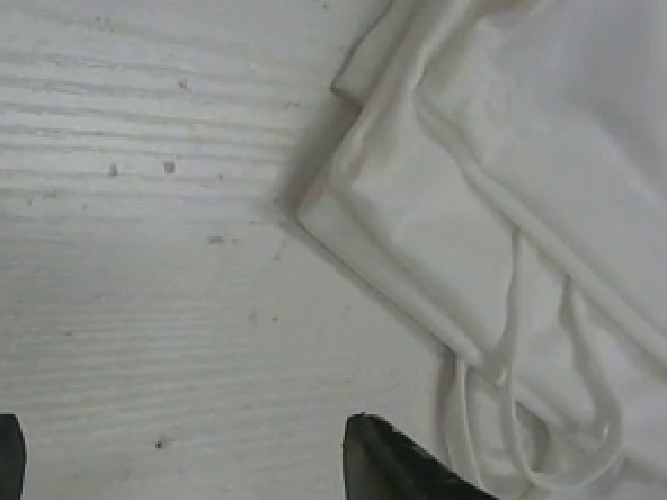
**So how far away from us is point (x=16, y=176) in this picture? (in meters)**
about 0.18 m

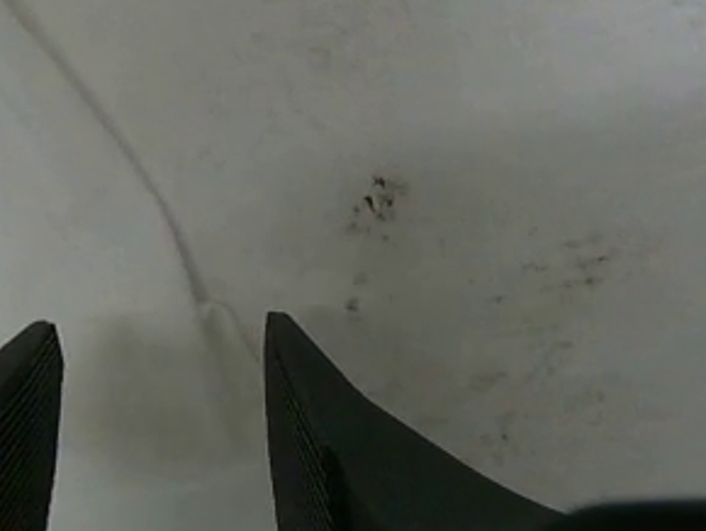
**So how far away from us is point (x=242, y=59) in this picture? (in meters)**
about 0.16 m

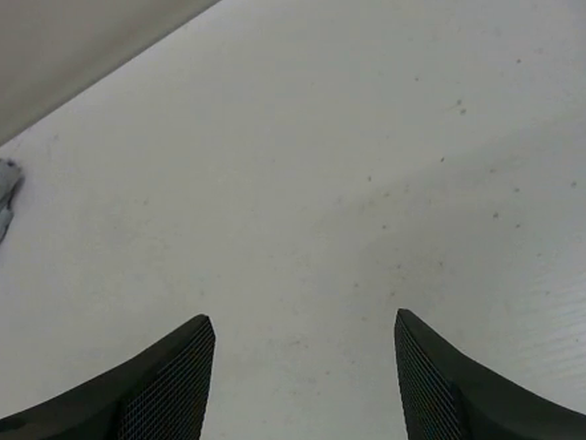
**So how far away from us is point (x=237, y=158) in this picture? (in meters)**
about 0.45 m

